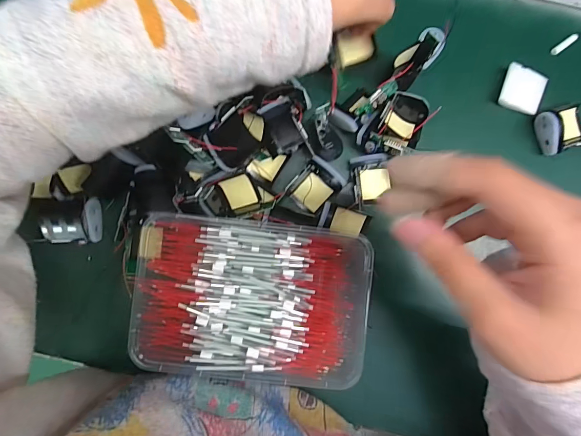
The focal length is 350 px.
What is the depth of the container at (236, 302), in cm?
27.8
